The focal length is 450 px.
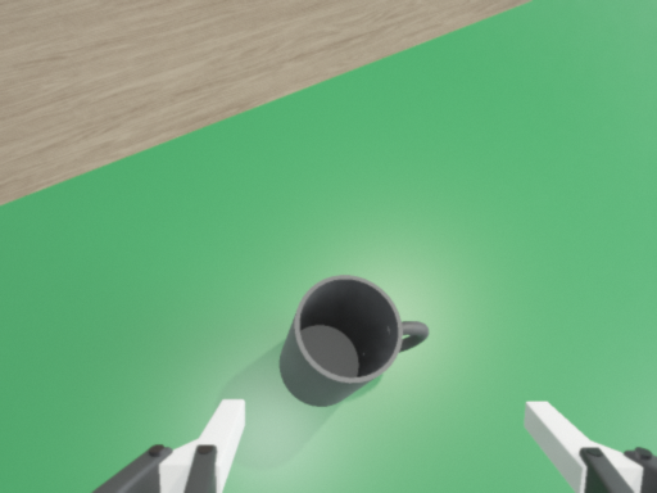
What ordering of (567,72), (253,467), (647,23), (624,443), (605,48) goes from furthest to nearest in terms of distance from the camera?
1. (647,23)
2. (605,48)
3. (567,72)
4. (624,443)
5. (253,467)

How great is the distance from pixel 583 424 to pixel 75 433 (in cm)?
42.6

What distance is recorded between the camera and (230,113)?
1.29m

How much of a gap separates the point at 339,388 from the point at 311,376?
0.065 feet

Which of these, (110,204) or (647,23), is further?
(647,23)

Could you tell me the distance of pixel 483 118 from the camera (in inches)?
22.13

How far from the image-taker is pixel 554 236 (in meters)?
0.50

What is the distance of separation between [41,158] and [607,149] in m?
1.21

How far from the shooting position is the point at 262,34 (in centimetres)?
146.4

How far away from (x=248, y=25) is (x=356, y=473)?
1461mm

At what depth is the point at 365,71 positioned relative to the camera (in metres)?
0.56

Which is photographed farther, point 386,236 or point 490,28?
point 490,28

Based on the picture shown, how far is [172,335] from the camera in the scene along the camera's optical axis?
37.7cm

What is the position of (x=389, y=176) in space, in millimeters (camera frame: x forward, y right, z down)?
(494, 67, -77)

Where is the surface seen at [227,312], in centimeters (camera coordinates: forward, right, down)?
(39.4, -8.8, 5.8)

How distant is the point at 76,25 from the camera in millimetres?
1336

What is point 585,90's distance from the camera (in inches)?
24.60
